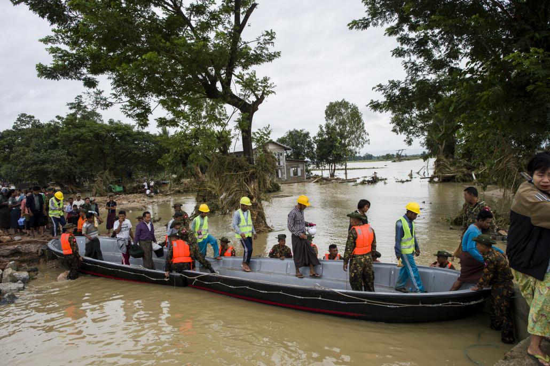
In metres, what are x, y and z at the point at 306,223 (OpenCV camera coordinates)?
(0.76, 0.98, 7.45)

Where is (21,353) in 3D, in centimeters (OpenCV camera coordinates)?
(-427, 287, 525)

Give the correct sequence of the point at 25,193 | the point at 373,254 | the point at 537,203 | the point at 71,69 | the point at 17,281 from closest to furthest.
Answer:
1. the point at 537,203
2. the point at 373,254
3. the point at 17,281
4. the point at 25,193
5. the point at 71,69

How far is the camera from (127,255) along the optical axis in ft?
28.9

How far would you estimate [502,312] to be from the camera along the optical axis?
4.56 meters

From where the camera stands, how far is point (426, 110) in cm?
2484

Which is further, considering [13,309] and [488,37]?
[488,37]

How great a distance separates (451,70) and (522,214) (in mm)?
13298

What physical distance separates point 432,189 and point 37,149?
39953 millimetres

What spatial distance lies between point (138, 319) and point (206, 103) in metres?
10.6

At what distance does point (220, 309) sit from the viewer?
651cm

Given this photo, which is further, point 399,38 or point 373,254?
point 399,38

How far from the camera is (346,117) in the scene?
54094 millimetres

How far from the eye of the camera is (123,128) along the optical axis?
3472cm

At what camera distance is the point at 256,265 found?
26.2 ft

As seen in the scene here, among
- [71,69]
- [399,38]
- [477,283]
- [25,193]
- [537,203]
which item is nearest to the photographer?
[537,203]

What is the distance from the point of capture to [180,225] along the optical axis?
7.41 metres

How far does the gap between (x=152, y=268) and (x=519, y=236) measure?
26.1 feet

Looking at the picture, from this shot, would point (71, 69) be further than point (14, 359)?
Yes

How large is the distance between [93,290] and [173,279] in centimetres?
227

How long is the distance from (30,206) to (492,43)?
16376 millimetres

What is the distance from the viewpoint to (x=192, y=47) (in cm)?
1120

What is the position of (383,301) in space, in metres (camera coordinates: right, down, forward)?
(1.78, 1.95, 5.12)
